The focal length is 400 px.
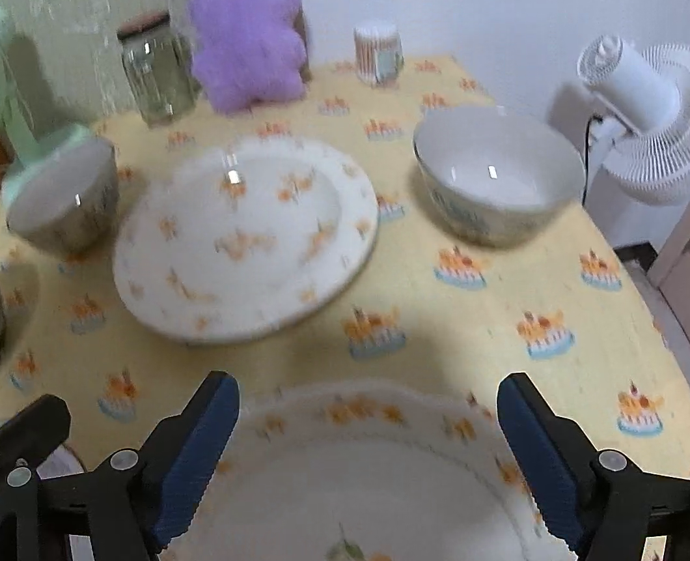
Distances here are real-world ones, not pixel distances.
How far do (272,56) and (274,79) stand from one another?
0.03 meters

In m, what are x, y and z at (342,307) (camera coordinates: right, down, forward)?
(-0.002, 0.018, 0.270)

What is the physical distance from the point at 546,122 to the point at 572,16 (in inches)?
8.67

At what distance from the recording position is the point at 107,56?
17.29 inches

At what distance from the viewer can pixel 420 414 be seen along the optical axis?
192 mm

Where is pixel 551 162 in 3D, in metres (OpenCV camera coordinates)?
(0.157, -0.090, 0.269)

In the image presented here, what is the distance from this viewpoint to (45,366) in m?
0.26

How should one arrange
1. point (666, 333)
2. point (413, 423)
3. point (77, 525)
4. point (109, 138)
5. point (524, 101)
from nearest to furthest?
point (77, 525), point (413, 423), point (109, 138), point (524, 101), point (666, 333)

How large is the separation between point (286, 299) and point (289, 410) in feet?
0.23

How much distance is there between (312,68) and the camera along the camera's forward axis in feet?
1.68

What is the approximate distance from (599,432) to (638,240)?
117.6 centimetres

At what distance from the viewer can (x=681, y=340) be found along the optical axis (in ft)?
3.05

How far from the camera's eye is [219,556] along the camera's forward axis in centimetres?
15.9

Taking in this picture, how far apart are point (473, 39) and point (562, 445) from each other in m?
0.62

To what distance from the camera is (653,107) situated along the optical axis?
40.8 cm

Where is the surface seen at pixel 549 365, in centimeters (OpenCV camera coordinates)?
(12.9, 5.5, 22.9)

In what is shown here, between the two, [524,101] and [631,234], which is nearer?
[524,101]

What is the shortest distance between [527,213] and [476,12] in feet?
1.48

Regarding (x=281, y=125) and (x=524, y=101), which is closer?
(x=281, y=125)

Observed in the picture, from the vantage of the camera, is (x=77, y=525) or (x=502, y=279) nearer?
(x=77, y=525)

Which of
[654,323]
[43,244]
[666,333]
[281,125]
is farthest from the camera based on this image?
[666,333]

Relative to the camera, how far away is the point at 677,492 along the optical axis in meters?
0.05

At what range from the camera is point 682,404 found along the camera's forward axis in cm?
19.4
